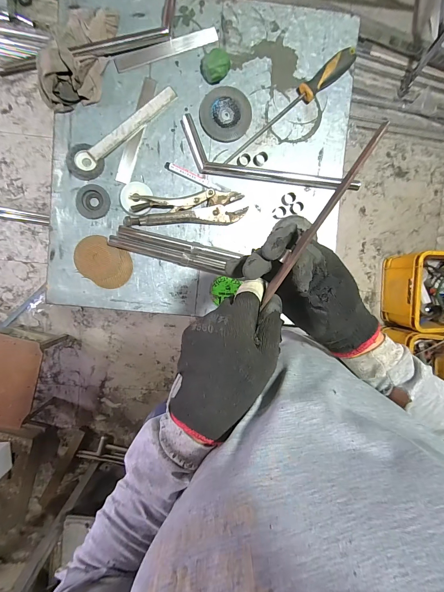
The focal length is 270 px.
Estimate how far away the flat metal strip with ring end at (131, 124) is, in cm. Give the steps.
Edges: (75, 168), (176, 95)
Actual size parallel to the image plane ≈ 22.7 cm
Size in pixels = √((176 - 75)² + (168 - 95)²) = 125 px
Depth = focal length × actual size / size in pixels = 270 × 22.7 / 125 = 49.0 cm
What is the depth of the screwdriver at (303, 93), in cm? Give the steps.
Edges: (225, 164), (356, 49)
Actual size parallel to the image plane ≈ 32.1 cm
Size in pixels = √((356 - 225)² + (164 - 49)²) = 174 px
Depth = focal length × actual size / size in pixels = 270 × 32.1 / 174 = 49.8 cm
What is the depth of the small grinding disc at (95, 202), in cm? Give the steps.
Edges: (92, 184), (92, 220)
Actual size parallel to the image plane ≈ 6.7 cm
Size in pixels = 220 - 184 = 36 px
Depth = focal length × actual size / size in pixels = 270 × 6.7 / 36 = 50.2 cm
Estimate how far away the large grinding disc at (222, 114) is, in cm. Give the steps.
Edges: (225, 86), (225, 143)
Actual size parallel to the image plane ≈ 10.6 cm
Size in pixels = 143 - 86 = 57 px
Depth = focal length × actual size / size in pixels = 270 × 10.6 / 57 = 50.2 cm
